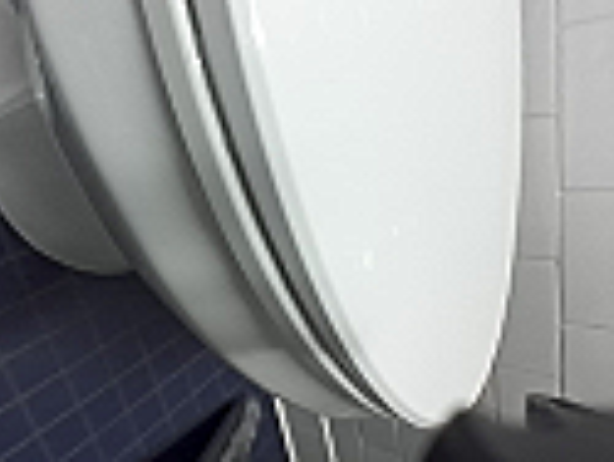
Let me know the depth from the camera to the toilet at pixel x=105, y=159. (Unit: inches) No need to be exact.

Estimated at 7 inches.

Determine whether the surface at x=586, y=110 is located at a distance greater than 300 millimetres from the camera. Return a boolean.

True

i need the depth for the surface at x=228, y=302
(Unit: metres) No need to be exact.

Depth: 0.21 metres.

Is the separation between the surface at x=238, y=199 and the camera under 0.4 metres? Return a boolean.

True

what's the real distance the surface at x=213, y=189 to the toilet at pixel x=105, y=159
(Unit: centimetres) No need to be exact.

5 centimetres

